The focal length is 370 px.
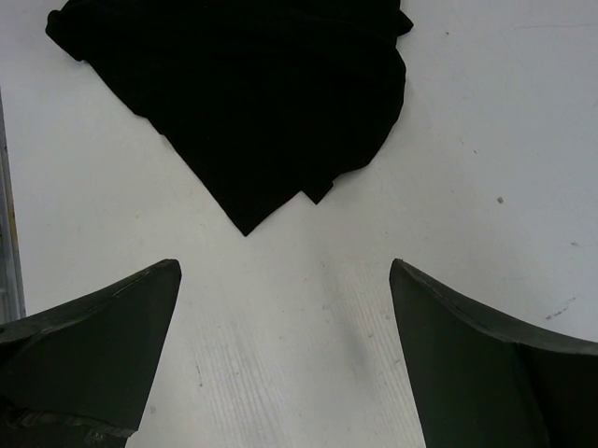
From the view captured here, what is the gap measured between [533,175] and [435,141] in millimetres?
99

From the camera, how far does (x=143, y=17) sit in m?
0.438

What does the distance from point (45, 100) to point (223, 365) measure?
39.7 centimetres

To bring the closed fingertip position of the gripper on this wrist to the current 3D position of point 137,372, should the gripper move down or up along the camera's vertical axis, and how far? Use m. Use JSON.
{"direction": "down", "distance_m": 0.028}

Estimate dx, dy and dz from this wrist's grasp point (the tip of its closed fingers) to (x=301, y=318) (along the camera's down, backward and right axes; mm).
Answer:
(66, -188, 8)

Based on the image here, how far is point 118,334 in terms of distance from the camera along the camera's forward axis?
0.332ft

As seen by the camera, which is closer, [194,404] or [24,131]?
[194,404]

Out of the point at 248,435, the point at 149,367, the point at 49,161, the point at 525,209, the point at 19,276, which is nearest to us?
the point at 149,367

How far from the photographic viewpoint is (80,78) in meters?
0.455

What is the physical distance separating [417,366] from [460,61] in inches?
15.43

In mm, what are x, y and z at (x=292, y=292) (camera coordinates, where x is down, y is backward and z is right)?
(59, -345, -6)

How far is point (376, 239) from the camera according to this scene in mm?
352

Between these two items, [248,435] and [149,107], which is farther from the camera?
[149,107]

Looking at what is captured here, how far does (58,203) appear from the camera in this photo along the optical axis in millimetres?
404

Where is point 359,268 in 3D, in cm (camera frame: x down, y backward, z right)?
(3.7, -34.6, 5.7)

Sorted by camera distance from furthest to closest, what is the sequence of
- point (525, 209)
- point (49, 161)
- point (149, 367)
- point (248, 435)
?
point (49, 161)
point (525, 209)
point (248, 435)
point (149, 367)

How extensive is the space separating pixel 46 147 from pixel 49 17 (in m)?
0.158

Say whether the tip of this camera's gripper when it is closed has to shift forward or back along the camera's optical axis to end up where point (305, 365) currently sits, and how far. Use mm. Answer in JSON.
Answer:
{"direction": "forward", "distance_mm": 175}

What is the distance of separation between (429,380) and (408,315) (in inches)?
1.00

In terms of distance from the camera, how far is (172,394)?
329 mm

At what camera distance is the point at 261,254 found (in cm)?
36.0

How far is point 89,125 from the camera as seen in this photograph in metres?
0.432

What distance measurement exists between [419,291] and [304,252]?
24.1cm

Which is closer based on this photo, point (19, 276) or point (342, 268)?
point (342, 268)

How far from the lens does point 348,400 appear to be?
312 millimetres

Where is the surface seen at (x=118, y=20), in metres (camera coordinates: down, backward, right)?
(-0.251, -0.432, -0.216)

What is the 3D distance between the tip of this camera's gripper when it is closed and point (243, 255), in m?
0.218
